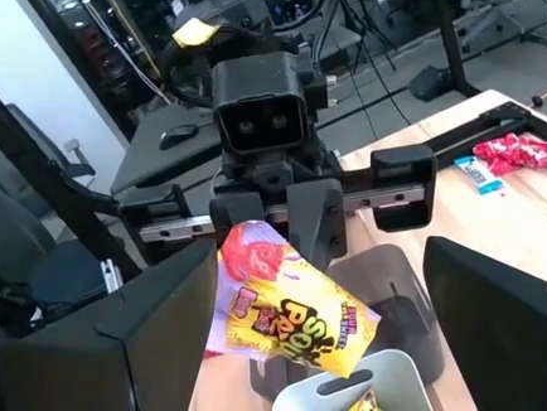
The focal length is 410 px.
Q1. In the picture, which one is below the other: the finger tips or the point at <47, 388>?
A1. The point at <47, 388>.

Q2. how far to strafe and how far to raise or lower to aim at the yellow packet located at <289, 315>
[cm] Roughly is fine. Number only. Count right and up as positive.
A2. [-1, -5]

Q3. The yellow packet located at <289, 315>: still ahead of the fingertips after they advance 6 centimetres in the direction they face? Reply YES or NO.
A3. NO.

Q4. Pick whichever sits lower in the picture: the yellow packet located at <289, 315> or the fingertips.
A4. The yellow packet located at <289, 315>.

